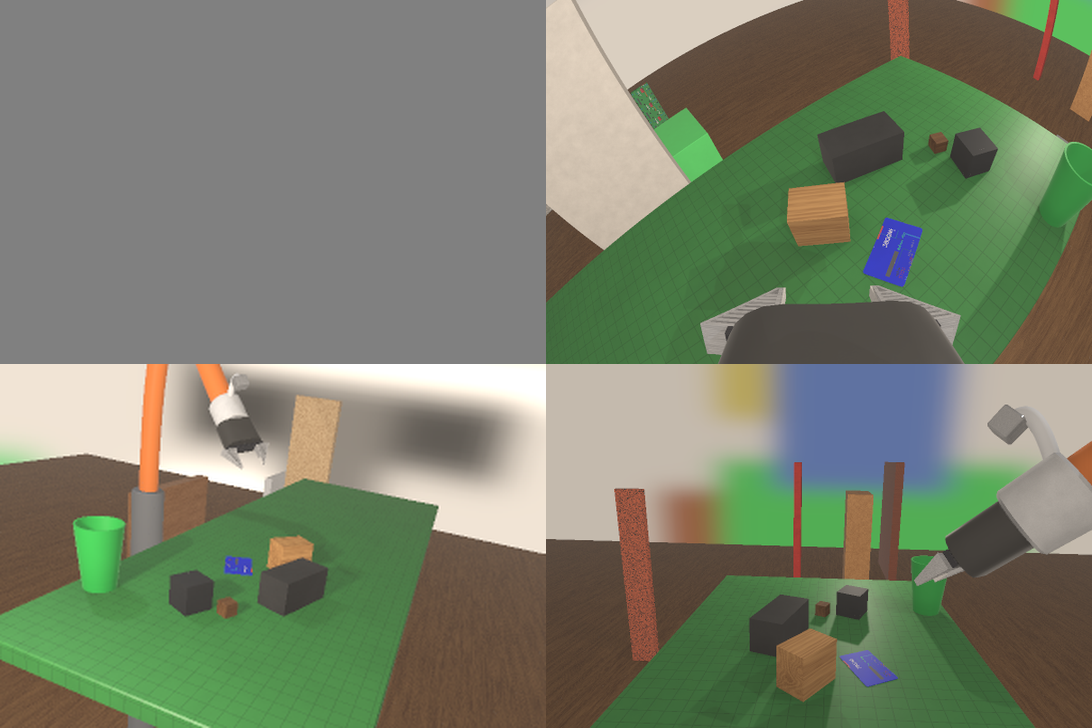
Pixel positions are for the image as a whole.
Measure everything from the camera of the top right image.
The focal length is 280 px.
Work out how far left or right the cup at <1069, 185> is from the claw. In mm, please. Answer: 312 millimeters to the right
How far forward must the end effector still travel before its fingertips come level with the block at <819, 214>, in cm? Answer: 17.7 centimeters
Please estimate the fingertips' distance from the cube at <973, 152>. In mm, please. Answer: 321 millimeters
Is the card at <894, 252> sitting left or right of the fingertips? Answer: right
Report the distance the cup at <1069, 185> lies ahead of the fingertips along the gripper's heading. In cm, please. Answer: 10.6 centimeters
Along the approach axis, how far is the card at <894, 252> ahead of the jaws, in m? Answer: 0.186 meters
